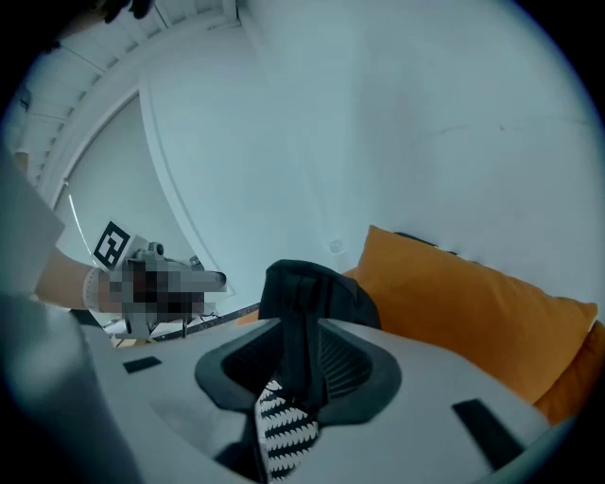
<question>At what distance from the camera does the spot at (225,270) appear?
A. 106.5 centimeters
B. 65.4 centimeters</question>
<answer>A. 106.5 centimeters</answer>
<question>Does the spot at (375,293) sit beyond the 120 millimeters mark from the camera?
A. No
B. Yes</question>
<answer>B. Yes</answer>
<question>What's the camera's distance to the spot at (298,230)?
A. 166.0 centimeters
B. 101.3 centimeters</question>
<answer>B. 101.3 centimeters</answer>
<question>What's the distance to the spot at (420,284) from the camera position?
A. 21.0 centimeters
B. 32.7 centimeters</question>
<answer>A. 21.0 centimeters</answer>
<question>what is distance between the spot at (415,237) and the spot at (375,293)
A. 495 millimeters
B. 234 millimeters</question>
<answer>B. 234 millimeters</answer>
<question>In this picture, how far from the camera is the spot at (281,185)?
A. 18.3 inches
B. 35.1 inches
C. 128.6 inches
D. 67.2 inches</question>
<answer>B. 35.1 inches</answer>
